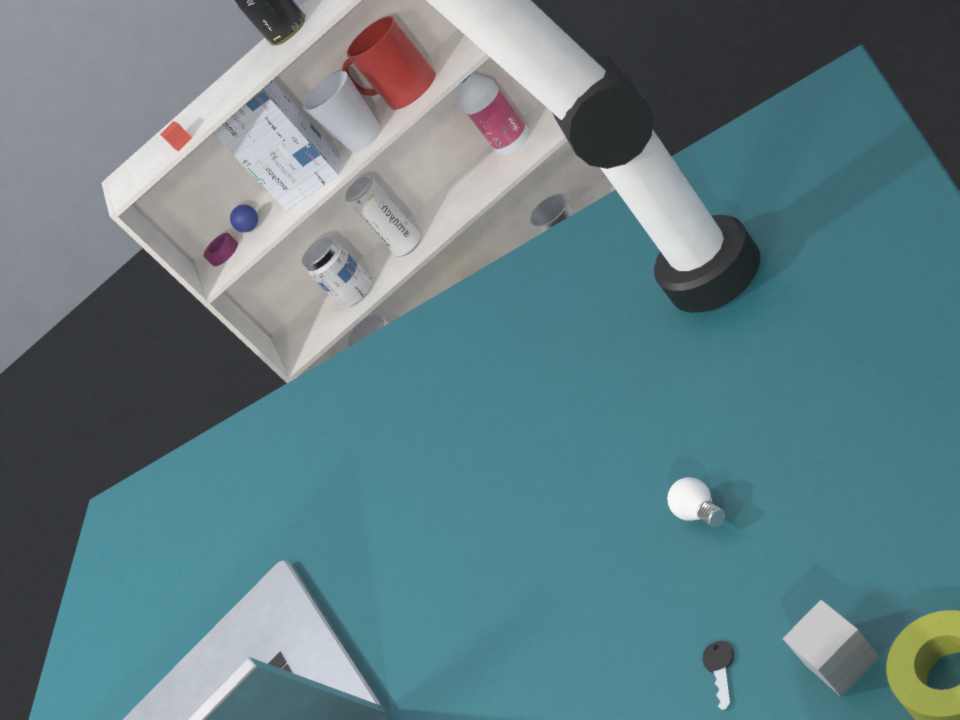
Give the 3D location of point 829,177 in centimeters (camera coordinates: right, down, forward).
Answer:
(28.4, -14.9, 99.7)

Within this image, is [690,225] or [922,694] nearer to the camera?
[922,694]

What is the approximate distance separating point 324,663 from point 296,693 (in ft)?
0.67

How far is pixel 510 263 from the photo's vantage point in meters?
1.20

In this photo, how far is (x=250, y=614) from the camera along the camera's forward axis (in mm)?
1055

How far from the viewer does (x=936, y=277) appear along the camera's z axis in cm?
85.7

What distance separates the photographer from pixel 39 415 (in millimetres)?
3454

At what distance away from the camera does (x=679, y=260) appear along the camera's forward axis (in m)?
0.96

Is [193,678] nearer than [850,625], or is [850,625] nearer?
[850,625]

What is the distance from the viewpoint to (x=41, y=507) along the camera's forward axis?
3.06 m

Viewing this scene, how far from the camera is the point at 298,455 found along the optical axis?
3.941ft

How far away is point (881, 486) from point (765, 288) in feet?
0.76

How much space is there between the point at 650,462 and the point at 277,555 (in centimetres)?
38.6

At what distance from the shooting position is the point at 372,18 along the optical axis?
1.86 metres

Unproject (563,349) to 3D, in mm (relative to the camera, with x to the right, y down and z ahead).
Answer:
(72, -9, 1058)

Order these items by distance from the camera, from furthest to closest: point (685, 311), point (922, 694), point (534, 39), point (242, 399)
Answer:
point (242, 399), point (685, 311), point (534, 39), point (922, 694)

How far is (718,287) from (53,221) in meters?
3.15
